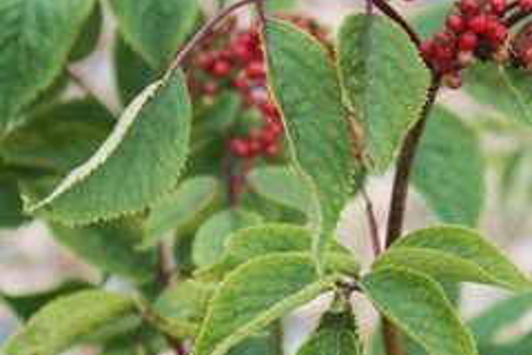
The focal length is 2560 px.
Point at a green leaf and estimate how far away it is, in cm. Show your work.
Pixel: (311, 123)
Endpoints: (289, 23), (320, 269)
Size in pixels = √((320 - 289)² + (269 - 23)²) = 248 px
Real size ≈ 7.1 cm
Depth = focal length · real size / size in pixels = 2560 · 7.1 / 248 = 73.3 cm
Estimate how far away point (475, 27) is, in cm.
74.1
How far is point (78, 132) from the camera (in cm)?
98.0
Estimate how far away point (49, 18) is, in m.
0.92
